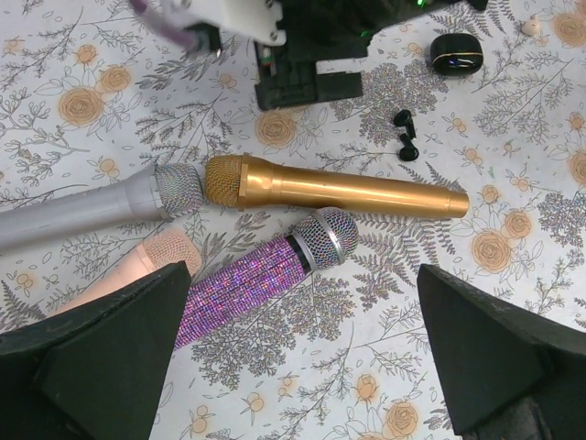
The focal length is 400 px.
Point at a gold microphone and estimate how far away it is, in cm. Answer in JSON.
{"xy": [249, 182], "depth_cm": 31.9}
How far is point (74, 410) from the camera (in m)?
0.078
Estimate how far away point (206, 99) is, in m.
0.380
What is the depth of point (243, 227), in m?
0.354
